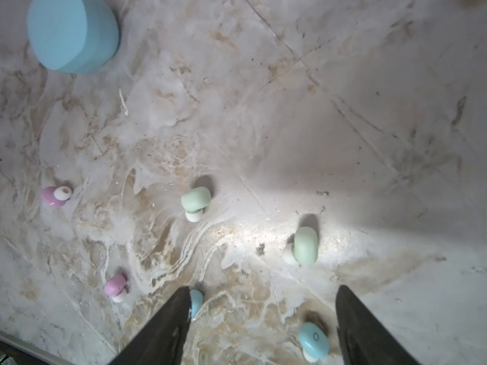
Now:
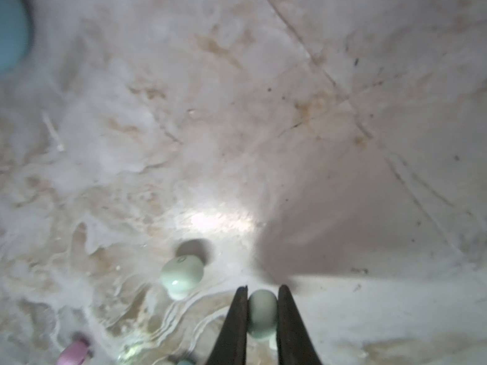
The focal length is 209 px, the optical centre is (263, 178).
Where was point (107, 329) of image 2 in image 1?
[141, 262]
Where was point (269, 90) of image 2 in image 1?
[252, 59]
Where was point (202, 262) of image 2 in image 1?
[211, 194]
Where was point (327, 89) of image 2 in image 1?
[287, 55]
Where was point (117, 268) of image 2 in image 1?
[153, 205]
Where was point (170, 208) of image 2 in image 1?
[190, 151]
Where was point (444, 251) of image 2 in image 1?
[382, 171]
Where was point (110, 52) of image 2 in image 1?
[161, 47]
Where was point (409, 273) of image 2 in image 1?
[360, 192]
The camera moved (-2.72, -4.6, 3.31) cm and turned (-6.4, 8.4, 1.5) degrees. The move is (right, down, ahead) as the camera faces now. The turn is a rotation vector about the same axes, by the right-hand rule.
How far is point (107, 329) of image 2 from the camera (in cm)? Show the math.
Same point in image 1: (141, 262)
Lens distortion: small, but non-square pixels can throw off triangulation
Depth by eye ≈ 15.1 cm
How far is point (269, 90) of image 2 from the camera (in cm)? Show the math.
Same point in image 1: (252, 59)
Lens distortion: small, but non-square pixels can throw off triangulation
Depth by eye ≈ 7.7 cm
